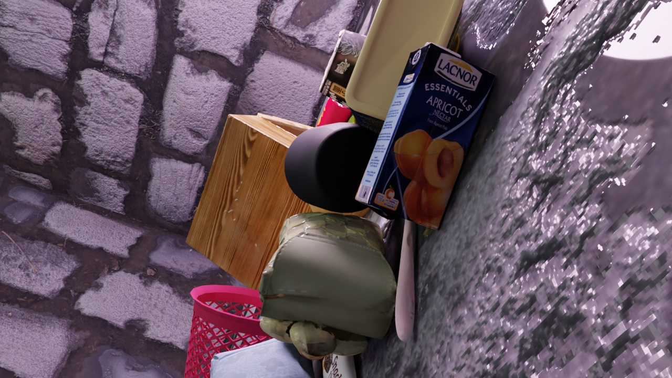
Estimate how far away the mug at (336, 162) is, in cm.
47.2
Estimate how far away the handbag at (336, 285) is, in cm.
44.5
